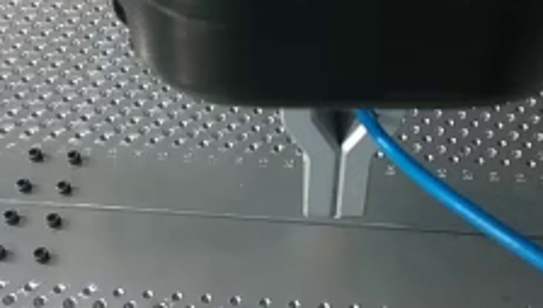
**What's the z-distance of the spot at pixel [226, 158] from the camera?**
approximately 22.8in

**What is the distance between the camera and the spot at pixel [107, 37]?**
approximately 26.5in

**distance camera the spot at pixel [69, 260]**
approximately 20.3in

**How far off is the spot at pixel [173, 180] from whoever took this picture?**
approximately 22.2in

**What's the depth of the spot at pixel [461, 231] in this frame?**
approximately 21.1in

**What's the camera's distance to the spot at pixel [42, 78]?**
approximately 25.1in

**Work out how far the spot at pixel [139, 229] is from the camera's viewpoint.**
approximately 21.0in

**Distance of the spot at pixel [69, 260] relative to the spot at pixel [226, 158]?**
approximately 5.6in

